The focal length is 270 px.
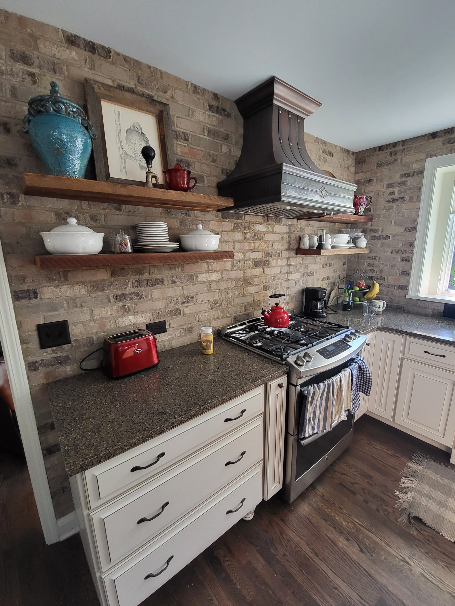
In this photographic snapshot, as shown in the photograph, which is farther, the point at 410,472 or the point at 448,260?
the point at 448,260

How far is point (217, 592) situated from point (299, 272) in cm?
217

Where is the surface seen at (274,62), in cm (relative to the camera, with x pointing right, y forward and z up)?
(25, 142, 125)

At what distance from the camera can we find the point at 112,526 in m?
0.92

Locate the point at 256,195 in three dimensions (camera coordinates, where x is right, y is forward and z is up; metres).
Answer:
(0.17, 1.51, 0.60)

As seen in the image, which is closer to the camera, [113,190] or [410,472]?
[113,190]

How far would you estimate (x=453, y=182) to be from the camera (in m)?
2.31

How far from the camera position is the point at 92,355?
4.63 feet

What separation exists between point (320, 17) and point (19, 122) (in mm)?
1324

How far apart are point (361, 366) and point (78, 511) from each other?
1688 mm

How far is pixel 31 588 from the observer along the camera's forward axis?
1.24m

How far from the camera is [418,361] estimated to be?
1.98 metres

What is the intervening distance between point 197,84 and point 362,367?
203cm

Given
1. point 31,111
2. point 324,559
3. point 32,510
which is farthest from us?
point 32,510

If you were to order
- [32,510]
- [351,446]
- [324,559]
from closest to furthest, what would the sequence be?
[324,559] < [32,510] < [351,446]

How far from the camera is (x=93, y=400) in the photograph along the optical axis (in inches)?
45.3

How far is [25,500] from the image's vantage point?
168 cm

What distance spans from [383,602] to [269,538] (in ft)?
1.78

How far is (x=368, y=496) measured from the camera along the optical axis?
5.41 feet

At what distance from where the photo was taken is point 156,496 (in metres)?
1.02

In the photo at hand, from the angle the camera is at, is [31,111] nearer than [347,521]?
Yes

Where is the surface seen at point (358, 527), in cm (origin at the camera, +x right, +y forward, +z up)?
(74, 147, -128)

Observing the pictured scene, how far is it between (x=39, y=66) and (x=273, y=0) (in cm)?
98
